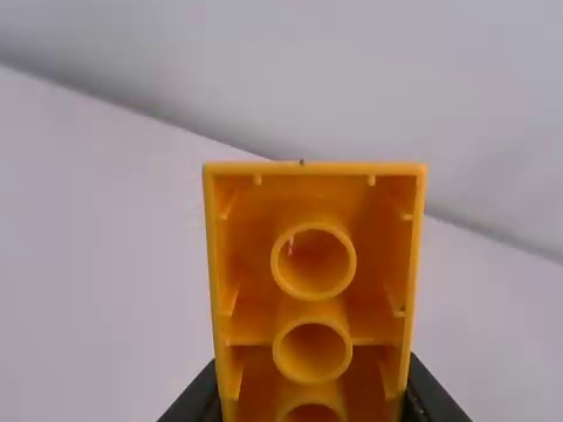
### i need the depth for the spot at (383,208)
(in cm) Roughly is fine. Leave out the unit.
7

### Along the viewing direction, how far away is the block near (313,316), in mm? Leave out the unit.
71

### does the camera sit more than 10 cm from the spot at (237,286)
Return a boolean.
False

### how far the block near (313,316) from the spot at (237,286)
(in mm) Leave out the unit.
15

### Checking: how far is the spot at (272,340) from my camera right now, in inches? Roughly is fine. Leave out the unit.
3

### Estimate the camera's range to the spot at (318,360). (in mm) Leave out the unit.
75

